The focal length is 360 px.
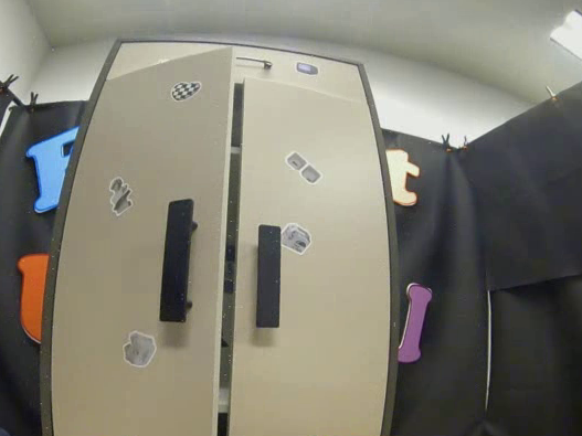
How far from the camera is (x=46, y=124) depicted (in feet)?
1.990

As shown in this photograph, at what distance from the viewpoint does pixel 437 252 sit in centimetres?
57.8

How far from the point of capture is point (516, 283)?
1.671 ft

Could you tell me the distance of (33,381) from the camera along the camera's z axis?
0.464 metres

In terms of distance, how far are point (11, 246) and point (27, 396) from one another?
340mm

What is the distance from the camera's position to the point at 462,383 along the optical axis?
0.505 m

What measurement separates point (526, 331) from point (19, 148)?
102.8 cm

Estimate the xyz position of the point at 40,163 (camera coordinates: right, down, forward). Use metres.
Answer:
(-0.494, -0.155, 0.585)

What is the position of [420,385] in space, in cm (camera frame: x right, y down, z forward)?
(23.6, 30.7, 51.4)

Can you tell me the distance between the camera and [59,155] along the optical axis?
608mm

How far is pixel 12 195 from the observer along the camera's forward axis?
53.5 cm

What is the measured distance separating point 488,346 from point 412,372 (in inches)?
5.85

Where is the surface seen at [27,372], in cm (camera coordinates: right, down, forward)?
(-48.8, 30.8, 46.0)

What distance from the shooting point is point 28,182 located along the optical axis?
0.569 metres

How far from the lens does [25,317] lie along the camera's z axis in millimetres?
492

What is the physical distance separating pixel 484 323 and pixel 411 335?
13.6cm
